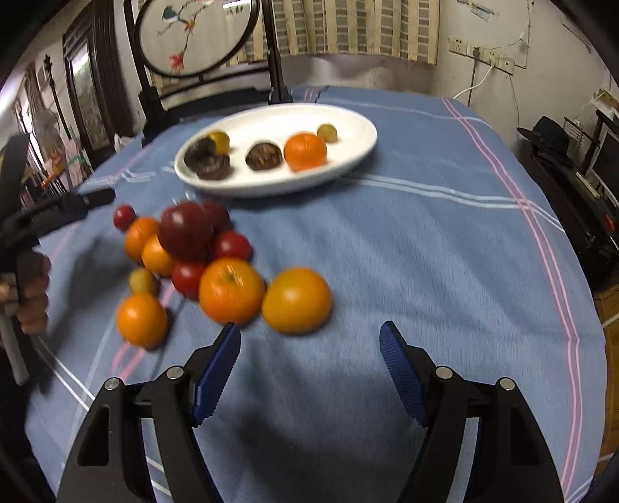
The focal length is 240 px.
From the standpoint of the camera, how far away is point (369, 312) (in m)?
0.146

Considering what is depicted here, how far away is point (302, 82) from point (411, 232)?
108.0cm

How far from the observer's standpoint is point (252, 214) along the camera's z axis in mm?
211

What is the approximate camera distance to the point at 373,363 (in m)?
0.125

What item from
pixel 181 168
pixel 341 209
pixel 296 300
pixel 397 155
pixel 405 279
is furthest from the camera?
pixel 397 155

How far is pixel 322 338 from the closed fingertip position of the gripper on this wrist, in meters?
0.013

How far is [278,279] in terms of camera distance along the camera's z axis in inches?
5.32

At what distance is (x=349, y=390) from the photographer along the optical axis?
117 mm

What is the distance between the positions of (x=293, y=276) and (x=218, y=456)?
117 millimetres

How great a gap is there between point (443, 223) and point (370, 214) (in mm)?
69

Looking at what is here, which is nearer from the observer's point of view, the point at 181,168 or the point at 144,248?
the point at 144,248

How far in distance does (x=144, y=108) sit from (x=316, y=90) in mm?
439

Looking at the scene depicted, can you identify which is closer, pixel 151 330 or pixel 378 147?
pixel 151 330

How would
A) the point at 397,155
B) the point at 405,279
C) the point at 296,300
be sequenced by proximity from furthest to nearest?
the point at 397,155
the point at 405,279
the point at 296,300

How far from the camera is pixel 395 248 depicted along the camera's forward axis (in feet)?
0.576

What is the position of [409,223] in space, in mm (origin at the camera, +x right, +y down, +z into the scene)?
(85, -34, 191)

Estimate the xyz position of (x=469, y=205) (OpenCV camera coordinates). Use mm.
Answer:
(162, -59, 200)

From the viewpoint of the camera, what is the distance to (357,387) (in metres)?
0.118

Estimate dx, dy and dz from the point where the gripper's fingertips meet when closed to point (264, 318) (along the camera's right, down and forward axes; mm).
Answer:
(-28, -5, 3)

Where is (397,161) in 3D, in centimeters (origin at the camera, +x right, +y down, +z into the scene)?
(10.6, -12.5, 26.0)

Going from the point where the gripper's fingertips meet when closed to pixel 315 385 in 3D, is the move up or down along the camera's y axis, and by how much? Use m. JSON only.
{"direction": "down", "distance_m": 0.032}

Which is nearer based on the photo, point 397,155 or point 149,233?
point 149,233

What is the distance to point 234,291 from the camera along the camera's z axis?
131mm

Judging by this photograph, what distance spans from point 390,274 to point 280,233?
0.093 metres

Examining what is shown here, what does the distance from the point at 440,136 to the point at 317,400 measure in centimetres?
40.0

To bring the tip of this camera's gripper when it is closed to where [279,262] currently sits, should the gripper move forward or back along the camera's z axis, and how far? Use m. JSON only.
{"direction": "forward", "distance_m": 0.047}

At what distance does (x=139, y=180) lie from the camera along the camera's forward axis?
29.8 centimetres
